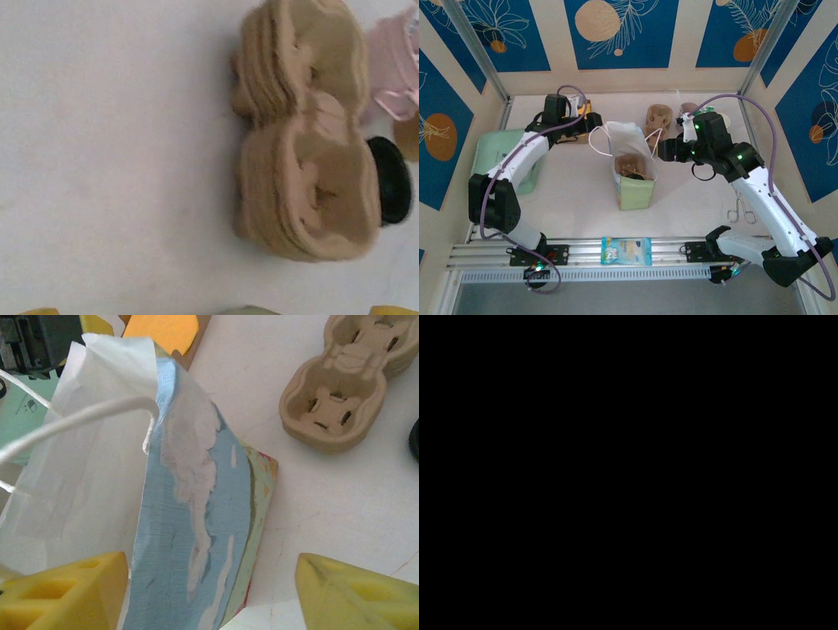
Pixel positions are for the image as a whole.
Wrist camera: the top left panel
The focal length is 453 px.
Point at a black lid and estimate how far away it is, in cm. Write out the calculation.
Pixel: (392, 181)
Edges: (384, 137), (400, 223)
Apparent size = √((400 - 384)² + (223 - 137)²) = 87 px
True size ≈ 8.8 cm
Distance from the camera = focal length · true size / apparent size = 453 · 8.8 / 87 = 45.8 cm
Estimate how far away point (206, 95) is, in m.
0.39
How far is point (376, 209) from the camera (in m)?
0.36
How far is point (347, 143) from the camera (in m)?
0.36
